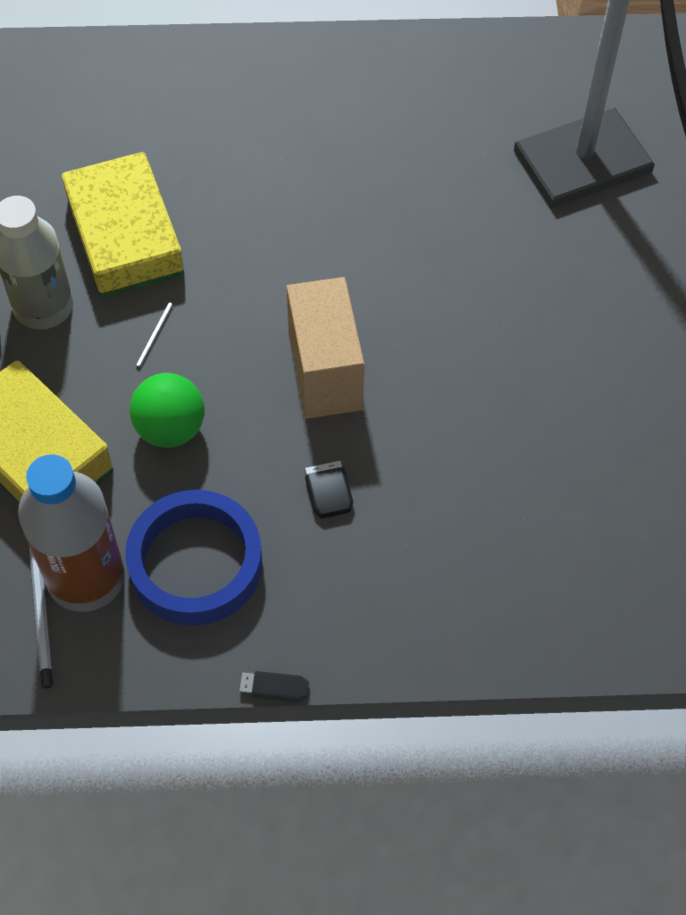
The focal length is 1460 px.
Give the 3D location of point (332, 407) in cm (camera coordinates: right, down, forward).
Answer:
(-0.8, -3.9, 113.4)

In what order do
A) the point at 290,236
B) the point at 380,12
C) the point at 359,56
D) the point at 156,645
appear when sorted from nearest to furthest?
1. the point at 156,645
2. the point at 290,236
3. the point at 359,56
4. the point at 380,12

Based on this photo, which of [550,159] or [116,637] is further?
[550,159]

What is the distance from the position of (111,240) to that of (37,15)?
143.9 cm

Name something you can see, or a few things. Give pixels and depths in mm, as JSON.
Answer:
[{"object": "pencil", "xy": [41, 625], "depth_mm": 1050}]

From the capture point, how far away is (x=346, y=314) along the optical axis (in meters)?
1.109

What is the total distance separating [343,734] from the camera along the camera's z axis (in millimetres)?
1857

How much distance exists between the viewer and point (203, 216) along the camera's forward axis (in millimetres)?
1239

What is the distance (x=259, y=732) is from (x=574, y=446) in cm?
85.8

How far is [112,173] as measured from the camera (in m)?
1.217

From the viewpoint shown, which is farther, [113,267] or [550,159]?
[550,159]

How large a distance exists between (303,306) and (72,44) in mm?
406

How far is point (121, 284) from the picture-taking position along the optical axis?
3.904 ft

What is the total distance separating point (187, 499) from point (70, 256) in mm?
266

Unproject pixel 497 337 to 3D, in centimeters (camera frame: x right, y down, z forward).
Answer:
(12.5, -9.7, 118.2)

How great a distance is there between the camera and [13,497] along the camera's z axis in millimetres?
1103

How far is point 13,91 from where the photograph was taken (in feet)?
4.286

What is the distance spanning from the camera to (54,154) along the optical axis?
1.271m
